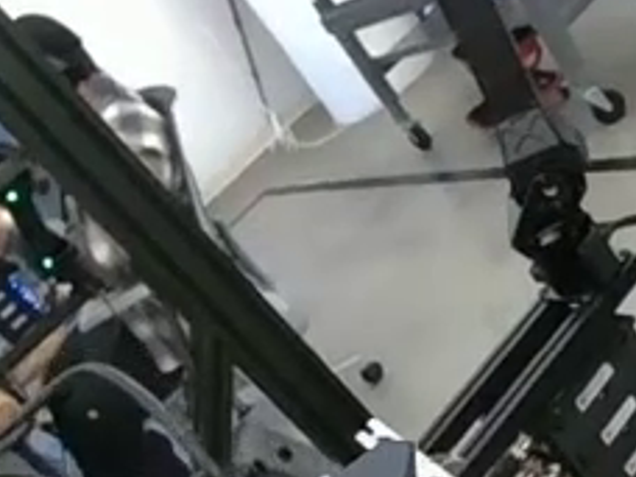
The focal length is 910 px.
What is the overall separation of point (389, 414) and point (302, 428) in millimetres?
1818

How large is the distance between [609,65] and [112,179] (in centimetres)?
300.3

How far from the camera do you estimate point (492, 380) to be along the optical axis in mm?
708

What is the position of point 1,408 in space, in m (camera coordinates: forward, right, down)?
(1.751, -0.571, 0.317)

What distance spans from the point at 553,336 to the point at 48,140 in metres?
0.39

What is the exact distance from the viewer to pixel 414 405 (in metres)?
2.33

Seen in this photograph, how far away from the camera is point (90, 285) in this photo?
2047 mm

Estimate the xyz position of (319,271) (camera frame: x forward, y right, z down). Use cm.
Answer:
(347.8, 1.7, 13.1)

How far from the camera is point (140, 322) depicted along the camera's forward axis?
217.6 cm

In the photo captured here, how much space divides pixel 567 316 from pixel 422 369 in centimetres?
175.8

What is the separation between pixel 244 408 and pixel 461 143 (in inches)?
119.30

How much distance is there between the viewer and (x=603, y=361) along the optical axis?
69.2cm

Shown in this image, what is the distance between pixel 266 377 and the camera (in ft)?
1.91

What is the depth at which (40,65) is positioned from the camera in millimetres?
527

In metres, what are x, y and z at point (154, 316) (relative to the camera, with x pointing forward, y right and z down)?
(2.188, -0.369, 0.187)

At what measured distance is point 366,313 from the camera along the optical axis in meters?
2.94

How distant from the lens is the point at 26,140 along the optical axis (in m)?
0.53
